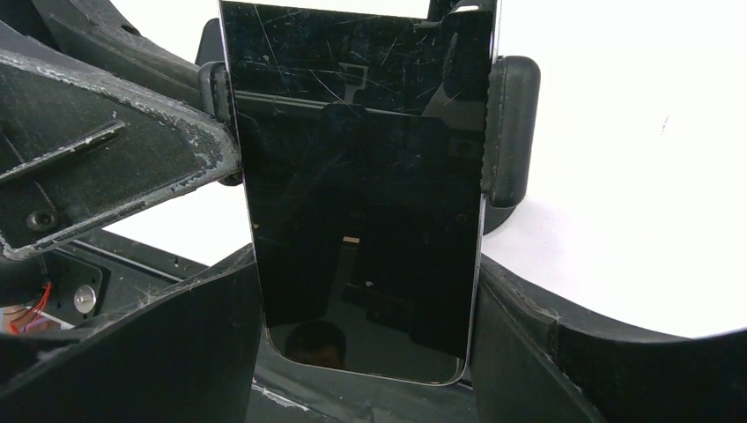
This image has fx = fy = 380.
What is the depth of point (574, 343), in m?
0.066
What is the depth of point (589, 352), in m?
0.062
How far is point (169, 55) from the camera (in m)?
0.137
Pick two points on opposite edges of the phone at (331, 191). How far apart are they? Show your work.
Physical size ≈ 6.5 cm
Opposite edges: (246, 191), (481, 192)
Size in the image = √((481 − 246)² + (192 − 191)²) = 235 px
